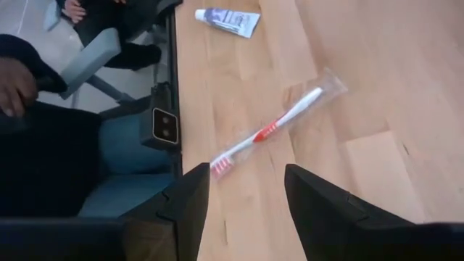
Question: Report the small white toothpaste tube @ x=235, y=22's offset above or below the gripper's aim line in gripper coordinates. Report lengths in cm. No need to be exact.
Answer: Go 8 centimetres up.

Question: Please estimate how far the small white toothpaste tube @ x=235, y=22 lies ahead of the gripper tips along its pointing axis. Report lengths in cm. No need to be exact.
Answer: Looks like 27 centimetres.

